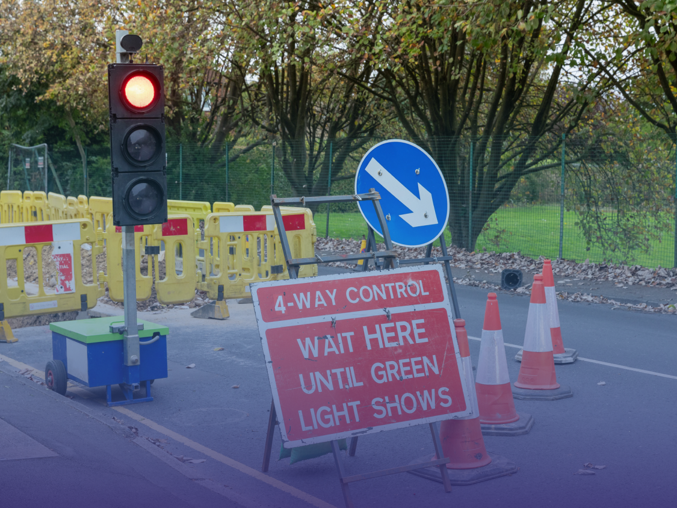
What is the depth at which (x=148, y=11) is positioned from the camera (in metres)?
20.2

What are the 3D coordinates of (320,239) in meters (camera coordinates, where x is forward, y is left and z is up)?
(21.33, 0.48, 0.40)

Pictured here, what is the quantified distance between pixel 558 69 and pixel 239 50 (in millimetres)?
8061

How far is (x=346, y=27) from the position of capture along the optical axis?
15.2 meters

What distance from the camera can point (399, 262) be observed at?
6.27 meters

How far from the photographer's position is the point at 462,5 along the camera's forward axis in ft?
45.3

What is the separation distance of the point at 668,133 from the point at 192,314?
970cm

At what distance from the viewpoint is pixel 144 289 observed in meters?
11.1

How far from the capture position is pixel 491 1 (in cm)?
1302

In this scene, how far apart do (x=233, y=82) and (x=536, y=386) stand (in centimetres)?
2170

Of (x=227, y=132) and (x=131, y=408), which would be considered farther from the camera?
(x=227, y=132)

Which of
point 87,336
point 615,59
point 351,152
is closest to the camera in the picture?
point 87,336

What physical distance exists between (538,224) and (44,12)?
1835 centimetres

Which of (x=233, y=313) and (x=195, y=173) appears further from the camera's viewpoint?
(x=195, y=173)

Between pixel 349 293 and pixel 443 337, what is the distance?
2.19 feet

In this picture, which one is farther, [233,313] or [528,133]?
[528,133]

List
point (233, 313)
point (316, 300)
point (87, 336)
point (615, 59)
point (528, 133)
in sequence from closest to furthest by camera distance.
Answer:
point (316, 300)
point (87, 336)
point (233, 313)
point (615, 59)
point (528, 133)

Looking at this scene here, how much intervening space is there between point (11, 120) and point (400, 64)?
71.5ft

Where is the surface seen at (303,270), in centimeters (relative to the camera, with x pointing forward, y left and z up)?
(1271, 56, -27)

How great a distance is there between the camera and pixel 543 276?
7.35 meters

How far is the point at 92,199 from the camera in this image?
16687 mm

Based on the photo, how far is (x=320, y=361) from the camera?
4.61m

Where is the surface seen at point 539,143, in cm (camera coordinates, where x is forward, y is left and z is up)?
(1700, -434, 238)
